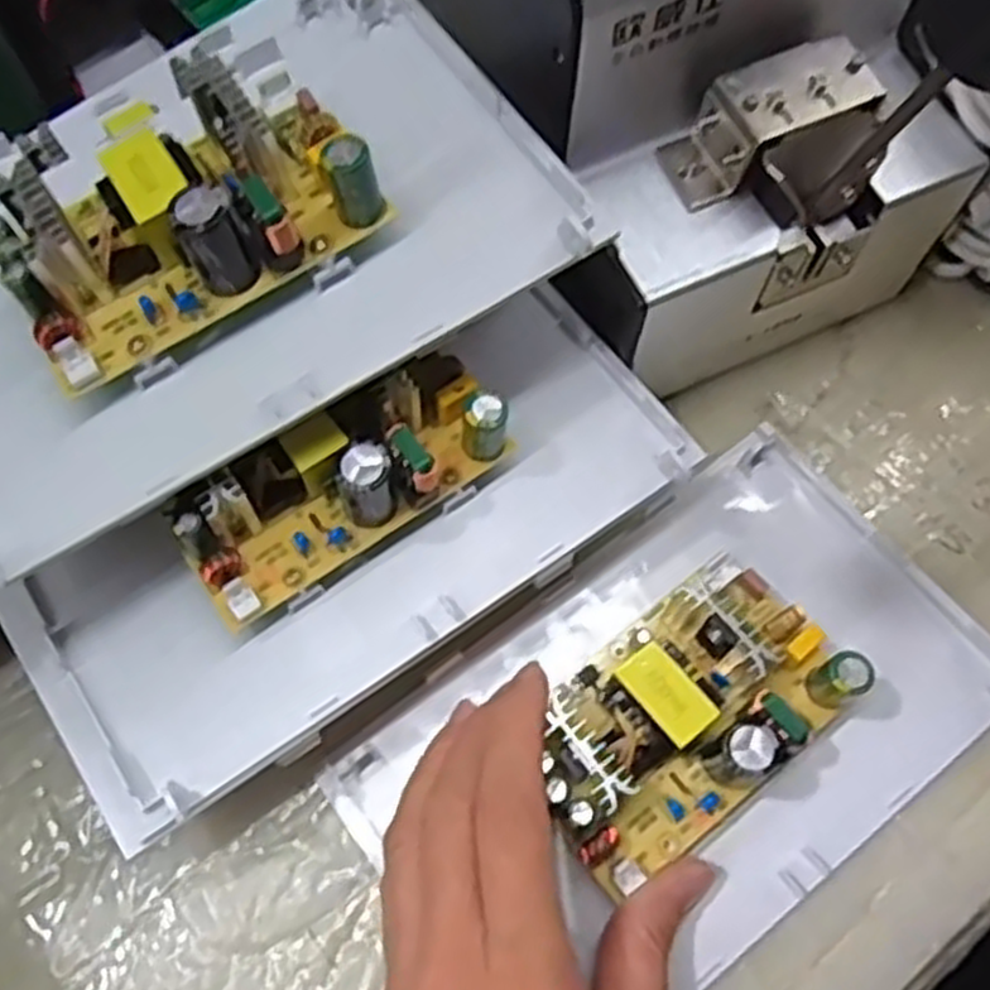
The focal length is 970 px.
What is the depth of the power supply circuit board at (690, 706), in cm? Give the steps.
Endpoints: (559, 825), (804, 613)
Actual span ≈ 9.7 cm
Span in the image = √((804 - 559)² + (825 - 613)²) = 324 px
Distance from the camera = focal length · actual span / span in the image = 970 · 9.7 / 324 = 29.0 cm
